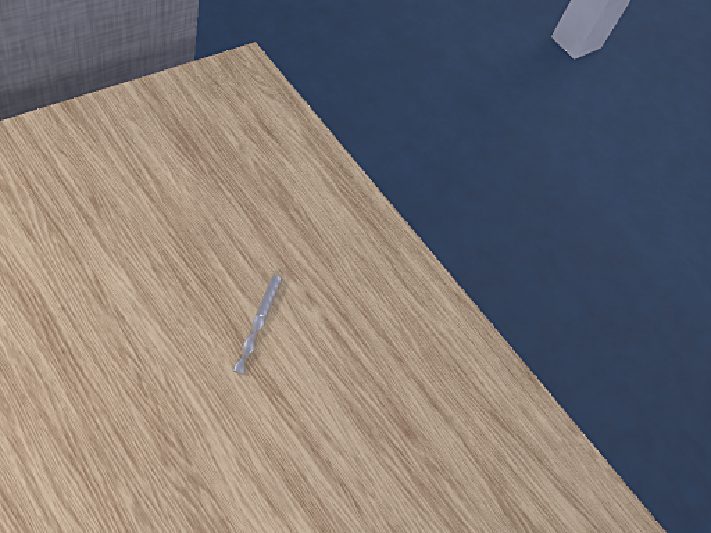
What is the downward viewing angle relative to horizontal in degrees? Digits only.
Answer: 54
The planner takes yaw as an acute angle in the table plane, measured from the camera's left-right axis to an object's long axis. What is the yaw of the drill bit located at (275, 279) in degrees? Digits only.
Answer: 75
